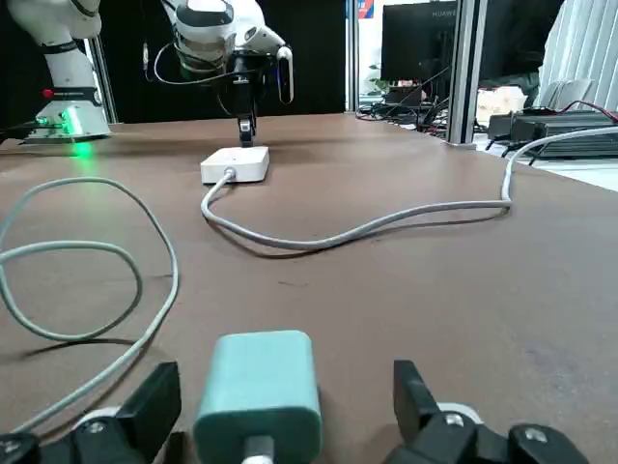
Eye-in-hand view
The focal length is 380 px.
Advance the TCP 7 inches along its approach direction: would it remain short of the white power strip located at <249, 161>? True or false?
true

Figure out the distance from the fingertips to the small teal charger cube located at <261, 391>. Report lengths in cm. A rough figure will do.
3

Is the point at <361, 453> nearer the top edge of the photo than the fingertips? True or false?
false

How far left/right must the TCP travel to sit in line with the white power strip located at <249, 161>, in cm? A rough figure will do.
8 to the left

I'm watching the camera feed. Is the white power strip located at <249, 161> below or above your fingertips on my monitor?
above

